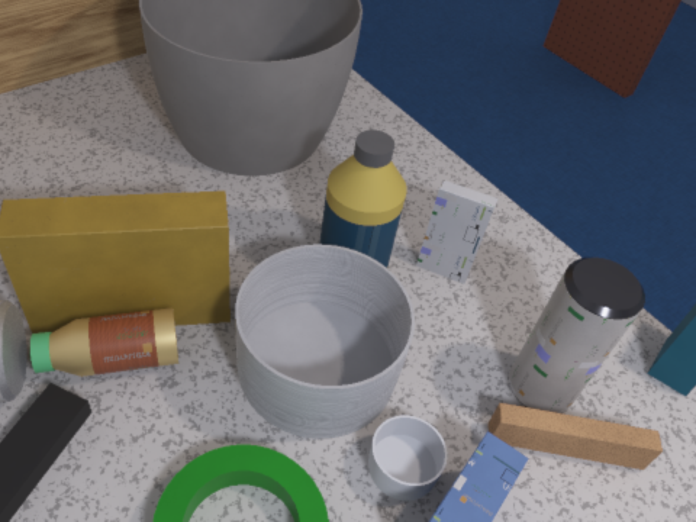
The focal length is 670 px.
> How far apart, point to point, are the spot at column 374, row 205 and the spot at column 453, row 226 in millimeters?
89 mm
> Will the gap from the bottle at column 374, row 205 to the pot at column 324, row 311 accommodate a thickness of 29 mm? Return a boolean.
False
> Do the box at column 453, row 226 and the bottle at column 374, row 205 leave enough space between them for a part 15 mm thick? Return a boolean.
True
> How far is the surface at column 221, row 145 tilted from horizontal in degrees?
76 deg
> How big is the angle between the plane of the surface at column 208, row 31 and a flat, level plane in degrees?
80 deg
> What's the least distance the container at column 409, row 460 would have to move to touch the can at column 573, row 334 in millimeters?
86 mm
